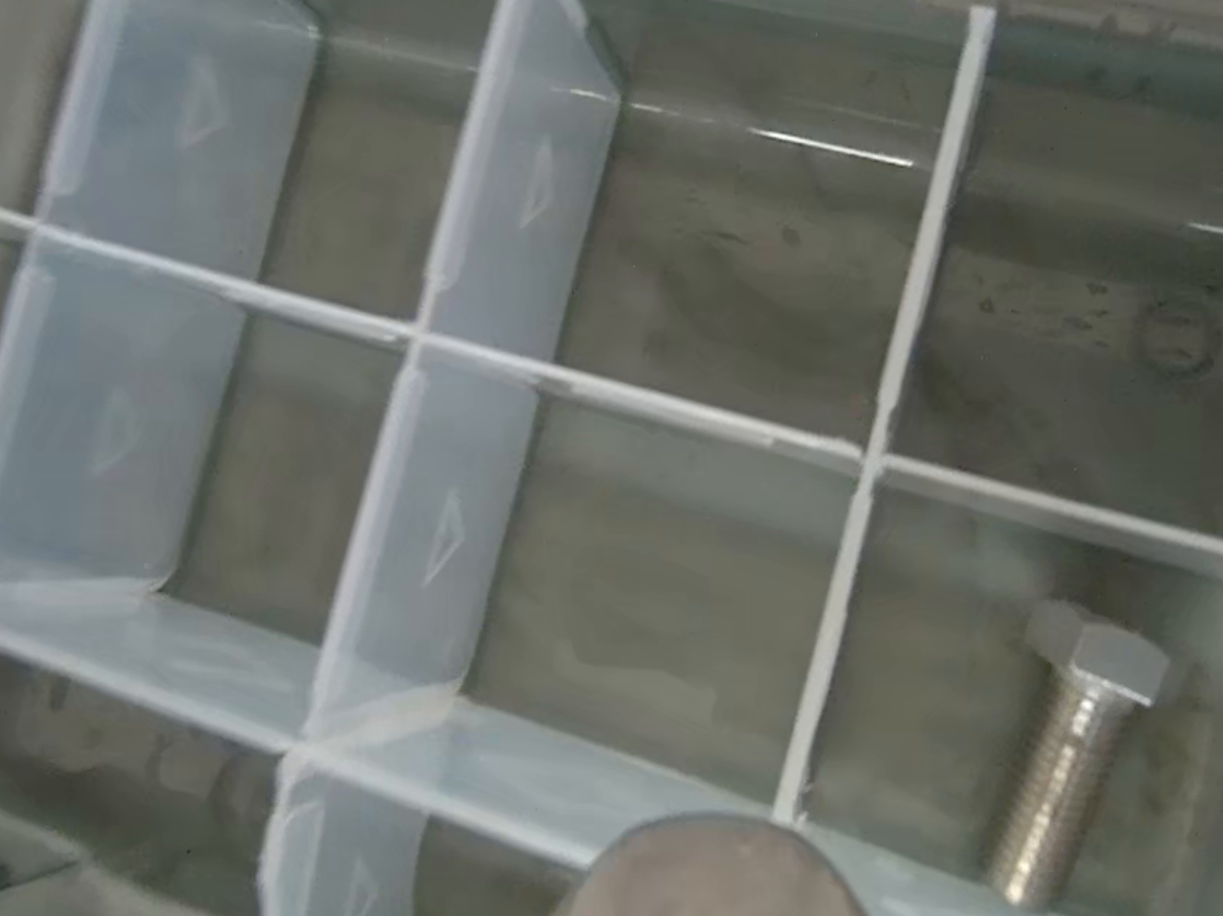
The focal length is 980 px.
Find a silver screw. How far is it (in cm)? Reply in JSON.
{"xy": [1108, 665], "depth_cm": 16.1}
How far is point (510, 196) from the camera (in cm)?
16.7
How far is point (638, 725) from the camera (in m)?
0.194
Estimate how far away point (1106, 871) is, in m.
0.180
